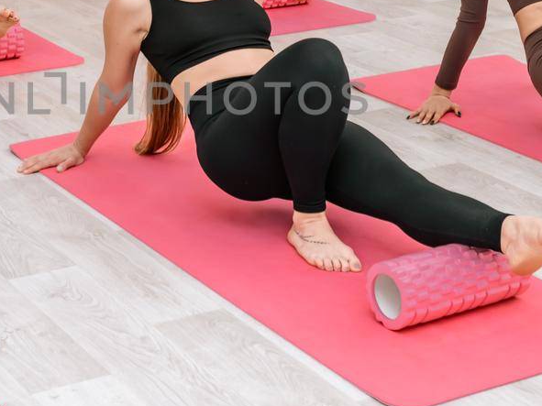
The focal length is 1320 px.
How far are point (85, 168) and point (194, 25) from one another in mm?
608

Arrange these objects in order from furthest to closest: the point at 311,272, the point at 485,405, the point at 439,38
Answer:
the point at 439,38 → the point at 311,272 → the point at 485,405

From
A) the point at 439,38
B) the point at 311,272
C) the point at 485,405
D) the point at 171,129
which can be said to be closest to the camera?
the point at 485,405

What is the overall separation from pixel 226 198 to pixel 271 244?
0.29 m

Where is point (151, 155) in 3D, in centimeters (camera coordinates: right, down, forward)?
(-30, -12, 330)

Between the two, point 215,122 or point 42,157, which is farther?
point 42,157

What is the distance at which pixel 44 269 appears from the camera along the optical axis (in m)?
2.69

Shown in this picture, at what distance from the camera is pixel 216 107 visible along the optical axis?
2680 millimetres

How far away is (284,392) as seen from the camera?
2214mm

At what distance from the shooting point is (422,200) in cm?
246

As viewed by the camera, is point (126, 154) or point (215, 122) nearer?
point (215, 122)

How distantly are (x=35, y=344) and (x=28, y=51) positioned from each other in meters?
2.11

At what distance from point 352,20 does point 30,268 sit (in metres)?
2.30

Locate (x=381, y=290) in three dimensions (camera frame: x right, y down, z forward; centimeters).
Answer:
(19, 15, 240)

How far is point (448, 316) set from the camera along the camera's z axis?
245 centimetres

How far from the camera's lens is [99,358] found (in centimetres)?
233

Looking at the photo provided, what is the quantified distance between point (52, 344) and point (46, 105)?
154cm

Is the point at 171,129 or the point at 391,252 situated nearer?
the point at 391,252

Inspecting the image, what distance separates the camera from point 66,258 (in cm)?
274

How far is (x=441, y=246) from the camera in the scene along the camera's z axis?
8.07 ft

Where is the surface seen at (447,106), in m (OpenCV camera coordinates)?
(0.47, -0.26, 3.59)

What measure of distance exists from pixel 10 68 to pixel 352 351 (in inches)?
84.4

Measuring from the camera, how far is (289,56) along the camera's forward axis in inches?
97.7
